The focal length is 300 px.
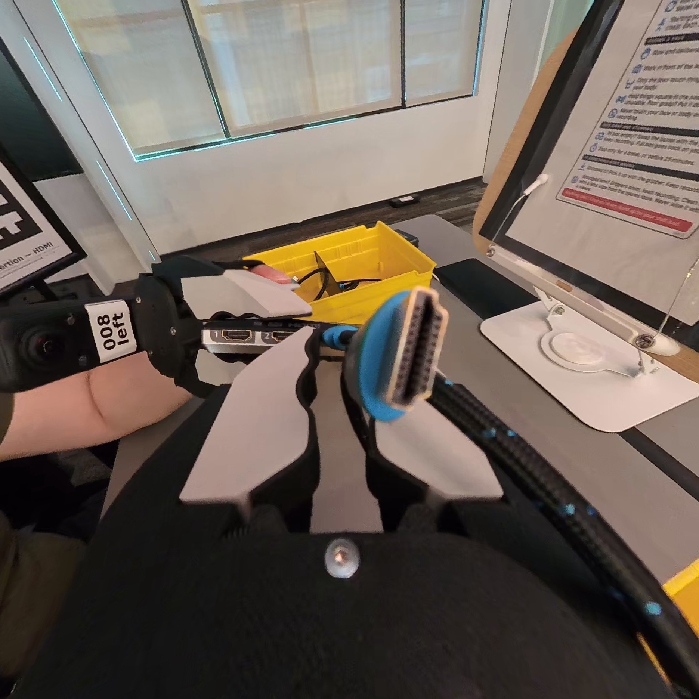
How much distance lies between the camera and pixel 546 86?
33.6cm

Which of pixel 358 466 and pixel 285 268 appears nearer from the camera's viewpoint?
pixel 358 466

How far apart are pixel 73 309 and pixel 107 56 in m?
2.872

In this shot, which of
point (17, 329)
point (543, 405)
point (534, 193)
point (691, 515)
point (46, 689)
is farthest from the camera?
point (543, 405)

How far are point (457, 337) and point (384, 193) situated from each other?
9.641 ft

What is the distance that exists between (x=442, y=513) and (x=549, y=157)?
41.7cm

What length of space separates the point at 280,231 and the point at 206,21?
1.392 m

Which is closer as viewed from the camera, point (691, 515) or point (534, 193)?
point (691, 515)

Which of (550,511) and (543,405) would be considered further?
(543,405)

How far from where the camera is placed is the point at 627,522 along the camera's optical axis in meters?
0.282

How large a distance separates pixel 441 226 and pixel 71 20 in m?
2.688

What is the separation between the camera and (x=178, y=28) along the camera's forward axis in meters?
1.934

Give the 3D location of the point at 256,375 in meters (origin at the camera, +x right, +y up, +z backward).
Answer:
(-0.031, -0.008, -0.098)

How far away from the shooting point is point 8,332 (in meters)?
0.151

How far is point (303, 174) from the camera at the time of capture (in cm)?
264.0

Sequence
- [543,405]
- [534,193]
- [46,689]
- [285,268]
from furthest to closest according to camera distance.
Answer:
[285,268]
[543,405]
[534,193]
[46,689]

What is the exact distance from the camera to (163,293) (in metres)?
0.196

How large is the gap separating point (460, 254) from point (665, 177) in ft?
1.428

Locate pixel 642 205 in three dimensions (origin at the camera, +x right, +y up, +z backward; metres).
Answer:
(0.255, 0.126, -0.264)

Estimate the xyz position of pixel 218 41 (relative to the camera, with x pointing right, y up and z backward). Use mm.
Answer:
(-897, 2108, -2033)

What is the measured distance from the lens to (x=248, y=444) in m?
0.075

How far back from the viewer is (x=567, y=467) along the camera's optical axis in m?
0.323

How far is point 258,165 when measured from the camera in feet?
8.158
